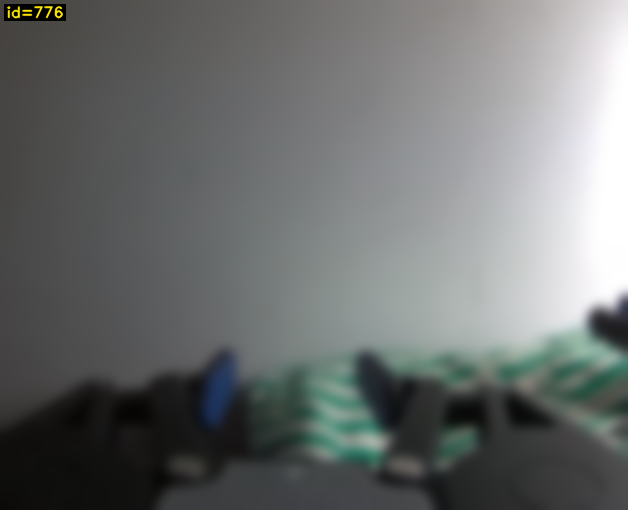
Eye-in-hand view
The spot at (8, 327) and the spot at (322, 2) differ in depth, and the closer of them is the spot at (322, 2).
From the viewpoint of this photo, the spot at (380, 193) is 8.4 inches away.
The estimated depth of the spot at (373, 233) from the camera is 8.8 inches.
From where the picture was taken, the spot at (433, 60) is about 7.4 inches away.
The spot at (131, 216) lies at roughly 8.0 inches from the camera.
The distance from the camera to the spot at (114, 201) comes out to 7.8 inches.
